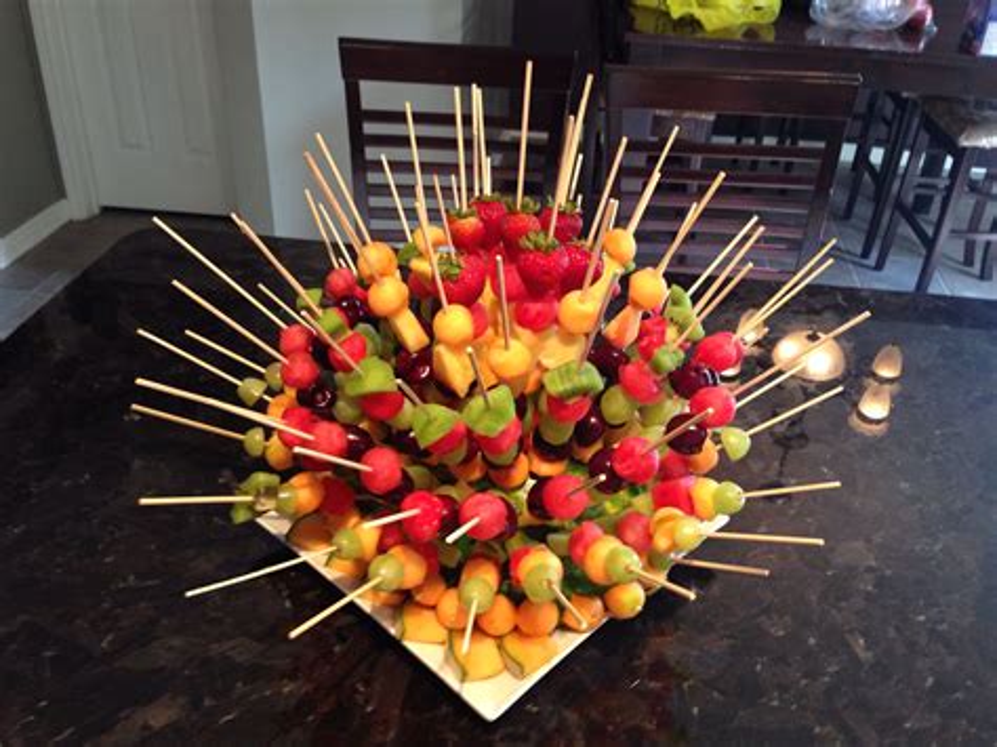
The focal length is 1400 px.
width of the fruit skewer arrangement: 20.6 inches
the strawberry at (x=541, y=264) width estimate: 1.6 inches
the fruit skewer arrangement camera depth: 43.7 inches
